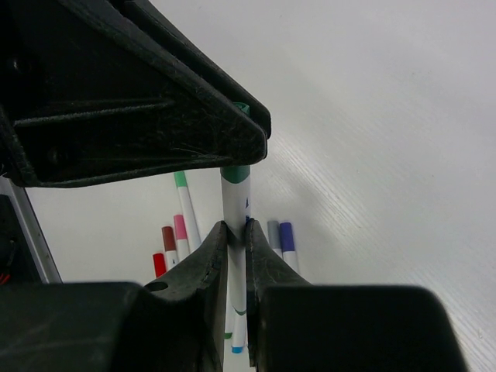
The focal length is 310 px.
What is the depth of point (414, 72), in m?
0.318
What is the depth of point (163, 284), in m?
0.075
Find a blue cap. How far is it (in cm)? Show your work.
Position in the image: (284, 228)
Endpoints: (284, 222), (288, 251)
Span in pixels = sqrt((288 - 284)^2 + (251 - 222)^2) = 29 px
Actual span: about 3.0 cm
Distance from the camera = focal length * actual span / span in pixels = 310 * 3.0 / 29 = 32.1 cm
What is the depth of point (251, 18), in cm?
41.0
